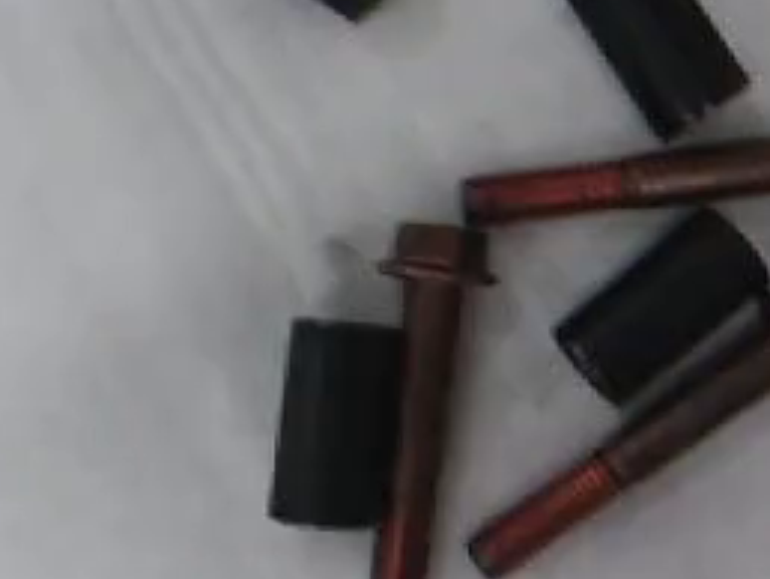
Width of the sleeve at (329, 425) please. About 1.9 cm, judging by the image.
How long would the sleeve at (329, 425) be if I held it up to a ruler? I make the sleeve at (329, 425) about 3.3 cm.
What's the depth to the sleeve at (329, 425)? Close to 23.4 cm.
